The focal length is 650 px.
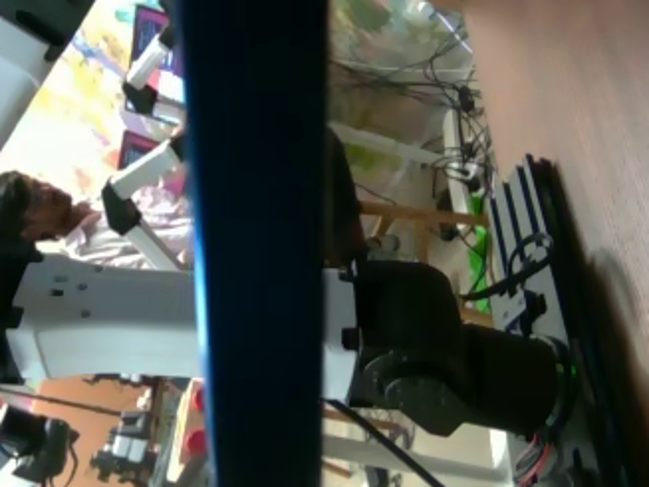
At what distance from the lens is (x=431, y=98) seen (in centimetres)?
271.1

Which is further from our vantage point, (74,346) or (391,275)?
(391,275)

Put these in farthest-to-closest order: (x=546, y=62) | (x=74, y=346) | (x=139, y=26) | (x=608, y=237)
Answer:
(x=139, y=26) → (x=546, y=62) → (x=608, y=237) → (x=74, y=346)

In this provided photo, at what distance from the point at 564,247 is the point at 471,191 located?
2.025 m

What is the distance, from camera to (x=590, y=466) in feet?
1.247

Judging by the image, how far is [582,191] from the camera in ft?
1.639

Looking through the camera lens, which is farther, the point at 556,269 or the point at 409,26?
the point at 409,26

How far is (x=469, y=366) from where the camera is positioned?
38.7 centimetres

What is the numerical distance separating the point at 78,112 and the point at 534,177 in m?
2.701

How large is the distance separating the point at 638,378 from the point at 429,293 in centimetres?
13.6

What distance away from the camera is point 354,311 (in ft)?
1.217

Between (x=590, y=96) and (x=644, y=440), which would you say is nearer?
(x=644, y=440)

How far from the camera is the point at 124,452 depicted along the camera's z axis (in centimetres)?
233.6

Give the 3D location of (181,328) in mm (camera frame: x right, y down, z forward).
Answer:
(-80, 48, 351)

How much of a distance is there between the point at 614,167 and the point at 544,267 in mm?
84

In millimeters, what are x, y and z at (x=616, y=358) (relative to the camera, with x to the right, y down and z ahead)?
(181, 72, 424)

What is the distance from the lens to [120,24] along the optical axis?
2.602 metres

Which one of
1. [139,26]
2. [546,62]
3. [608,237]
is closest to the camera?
[608,237]

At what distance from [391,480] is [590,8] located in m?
2.019

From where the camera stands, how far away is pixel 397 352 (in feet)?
1.187

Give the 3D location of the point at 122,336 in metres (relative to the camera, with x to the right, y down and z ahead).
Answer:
(-0.114, 0.052, 0.350)

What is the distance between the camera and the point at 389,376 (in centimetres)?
36.8

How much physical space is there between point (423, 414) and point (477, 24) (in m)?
0.521
